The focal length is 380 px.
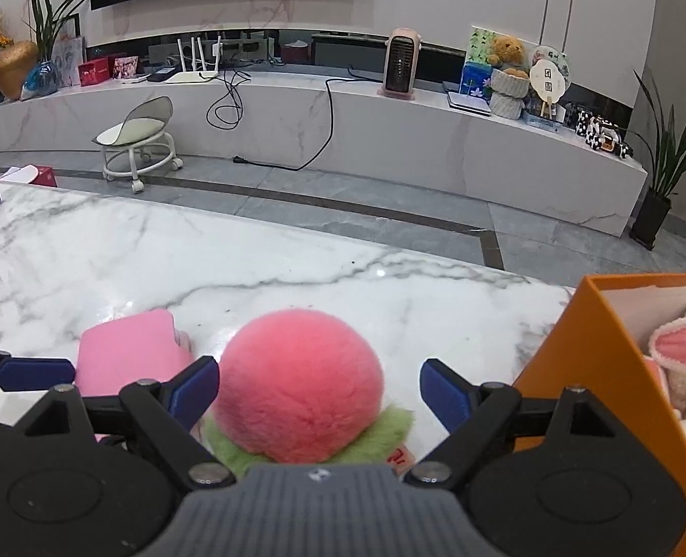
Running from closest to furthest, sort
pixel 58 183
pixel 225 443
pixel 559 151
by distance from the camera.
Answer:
pixel 225 443
pixel 559 151
pixel 58 183

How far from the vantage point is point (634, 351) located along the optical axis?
0.100 meters

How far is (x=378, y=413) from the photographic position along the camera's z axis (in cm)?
16.5

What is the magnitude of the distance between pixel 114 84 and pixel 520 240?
69.55 inches

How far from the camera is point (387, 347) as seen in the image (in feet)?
0.810

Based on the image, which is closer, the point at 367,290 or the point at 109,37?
the point at 367,290

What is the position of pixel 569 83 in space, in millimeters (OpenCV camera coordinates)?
(910, -762, 1155)

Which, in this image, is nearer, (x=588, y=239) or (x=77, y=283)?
(x=77, y=283)

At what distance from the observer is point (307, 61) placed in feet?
4.449

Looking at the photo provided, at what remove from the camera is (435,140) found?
3.898 ft

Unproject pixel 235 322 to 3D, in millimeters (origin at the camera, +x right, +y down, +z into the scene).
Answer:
(-73, 30, 251)

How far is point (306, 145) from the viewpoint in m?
1.282

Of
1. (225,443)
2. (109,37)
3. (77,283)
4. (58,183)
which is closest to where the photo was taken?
(225,443)

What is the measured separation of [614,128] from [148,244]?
157.8 centimetres

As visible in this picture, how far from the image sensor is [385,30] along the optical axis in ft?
3.913

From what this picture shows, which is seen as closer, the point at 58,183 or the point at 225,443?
the point at 225,443

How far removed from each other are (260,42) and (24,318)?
144.3cm

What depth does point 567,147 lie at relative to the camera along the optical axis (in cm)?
109.2

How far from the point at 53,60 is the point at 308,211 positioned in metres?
1.701

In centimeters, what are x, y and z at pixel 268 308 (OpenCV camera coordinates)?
(-5.2, 2.1, 26.5)

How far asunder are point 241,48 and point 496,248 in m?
1.215

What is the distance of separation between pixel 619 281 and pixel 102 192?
1459mm

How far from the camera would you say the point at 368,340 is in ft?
0.825
